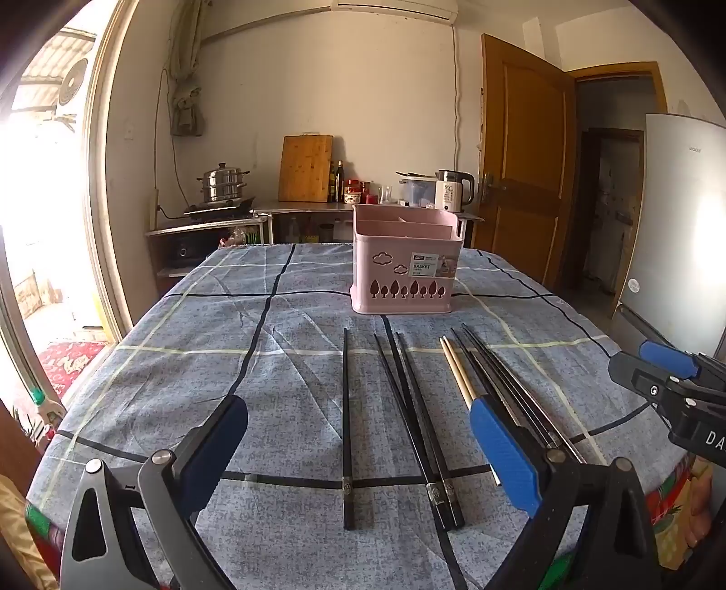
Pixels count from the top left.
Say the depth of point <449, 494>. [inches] Somewhere near 6.2 in.
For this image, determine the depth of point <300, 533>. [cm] Its depth is about 13.2 cm.
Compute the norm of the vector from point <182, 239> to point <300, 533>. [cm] Roughly 168.4 cm in a straight line.
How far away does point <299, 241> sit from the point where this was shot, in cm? Maybe 165.0 cm.
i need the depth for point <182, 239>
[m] Roughly 1.350 m.
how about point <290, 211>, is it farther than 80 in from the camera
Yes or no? no
